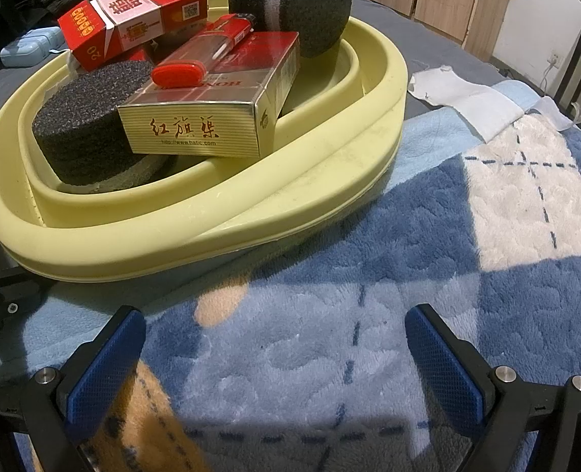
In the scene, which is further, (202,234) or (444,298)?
(444,298)

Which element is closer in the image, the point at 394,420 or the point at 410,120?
the point at 394,420

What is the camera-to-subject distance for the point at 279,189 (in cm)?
11.2

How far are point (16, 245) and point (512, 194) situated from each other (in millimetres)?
273

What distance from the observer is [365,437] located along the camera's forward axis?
0.096 meters

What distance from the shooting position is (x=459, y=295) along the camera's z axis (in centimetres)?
13.3

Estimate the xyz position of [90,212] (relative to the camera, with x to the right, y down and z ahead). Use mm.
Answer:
(-84, -9, 116)

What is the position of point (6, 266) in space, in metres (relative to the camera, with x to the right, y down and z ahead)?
(-0.156, 0.020, 0.124)

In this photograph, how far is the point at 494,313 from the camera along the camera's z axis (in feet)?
0.417

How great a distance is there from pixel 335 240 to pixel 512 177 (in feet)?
0.499

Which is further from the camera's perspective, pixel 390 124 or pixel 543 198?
pixel 543 198

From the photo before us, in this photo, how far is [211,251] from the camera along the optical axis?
0.108 meters

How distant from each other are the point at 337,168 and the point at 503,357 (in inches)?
4.45

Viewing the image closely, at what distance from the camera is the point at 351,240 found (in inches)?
5.76

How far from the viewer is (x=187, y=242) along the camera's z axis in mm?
103

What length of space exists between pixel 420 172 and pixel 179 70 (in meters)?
0.145

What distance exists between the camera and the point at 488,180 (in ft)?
0.600

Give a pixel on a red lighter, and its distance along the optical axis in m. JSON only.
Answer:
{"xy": [231, 28], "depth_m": 0.141}
